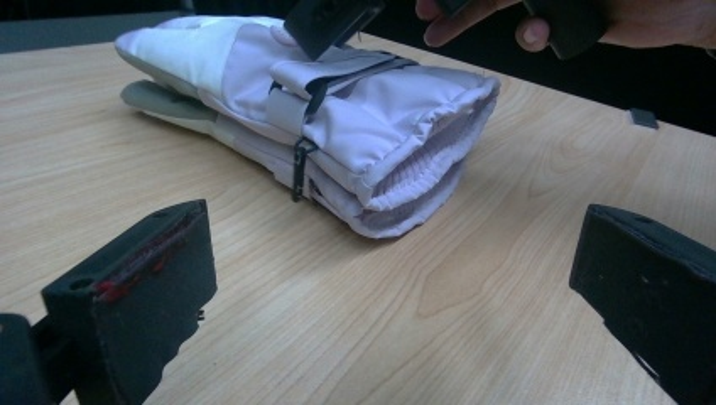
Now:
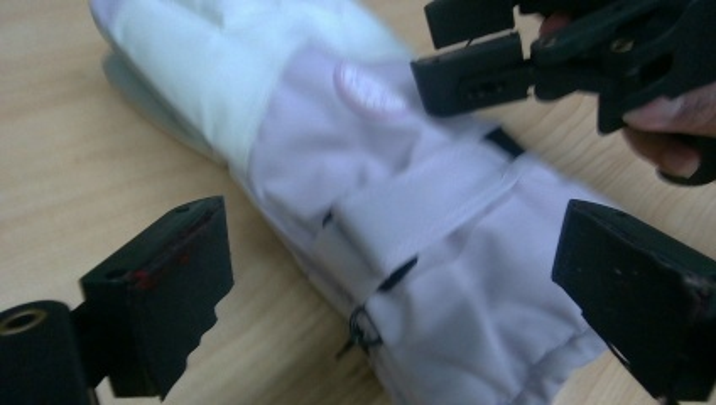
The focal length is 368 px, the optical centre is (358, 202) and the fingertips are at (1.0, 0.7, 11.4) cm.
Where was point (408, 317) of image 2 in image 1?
[329, 124]
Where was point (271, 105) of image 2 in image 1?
[232, 50]
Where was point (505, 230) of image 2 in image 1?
[389, 77]
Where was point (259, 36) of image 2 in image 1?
[221, 25]
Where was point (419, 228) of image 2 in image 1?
[326, 67]
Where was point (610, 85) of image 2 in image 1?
out of view
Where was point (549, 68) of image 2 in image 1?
out of view
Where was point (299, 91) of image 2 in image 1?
[250, 42]
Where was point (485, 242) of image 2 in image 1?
[377, 85]
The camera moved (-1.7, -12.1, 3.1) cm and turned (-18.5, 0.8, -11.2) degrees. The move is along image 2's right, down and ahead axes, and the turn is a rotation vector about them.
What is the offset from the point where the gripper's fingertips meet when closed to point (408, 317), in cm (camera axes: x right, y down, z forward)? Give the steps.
In image 1: (329, 124)
Lens distortion: small
Without the rotation = (329, 124) rotated by (18.5, -0.8, 11.2) degrees = (350, -19)
Parallax in y = -19 - 317 = -336 px
Pixels from centre = -19 - 202 = -221 px
Depth = (focal length * move down - pixels from centre * move ahead) / parallax = (368 * (-12.1) - (-221) * 3.1) / (-336) = (-4452.8 - (-685.1)) / (-336) = -3767.7 / (-336) = 11.2 cm
Right of the camera = (x - centre x) * depth / focal length = (408 - 358) * 11.2 / 368 = 1.5 cm
Down from the camera = (y - centre y) * depth / focal length = (317 - 202) * 11.2 / 368 = 3.5 cm
From the fingertips = (right, down, depth) - fingertips = (1.5, 3.5, 11.2) - (1.0, 0.7, 11.4) = (0.5, 2.8, -0.2) cm
Would closing now pinch that exact spot? no
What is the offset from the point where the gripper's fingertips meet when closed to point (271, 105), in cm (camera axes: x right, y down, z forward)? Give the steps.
In image 1: (232, 50)
Lens distortion: small
Without the rotation = (232, 50) rotated by (18.5, -0.8, 11.2) degrees = (249, -148)
Parallax in y = -148 - 105 = -253 px
Pixels from centre = -148 - 202 = -350 px
Depth = (focal length * move down - pixels from centre * move ahead) / parallax = (368 * (-12.1) - (-350) * 3.1) / (-253) = (-4452.8 - (-1085)) / (-253) = -3367.8 / (-253) = 13.3 cm
Right of the camera = (x - centre x) * depth / focal length = (271 - 358) * 13.3 / 368 = -3.1 cm
Down from the camera = (y - centre y) * depth / focal length = (105 - 202) * 13.3 / 368 = -3.5 cm
From the fingertips = (right, down, depth) - fingertips = (-3.1, -3.5, 13.3) - (1.0, 0.7, 11.4) = (-4.1, -4.2, 1.9) cm
Would closing now pinch that exact spot? no
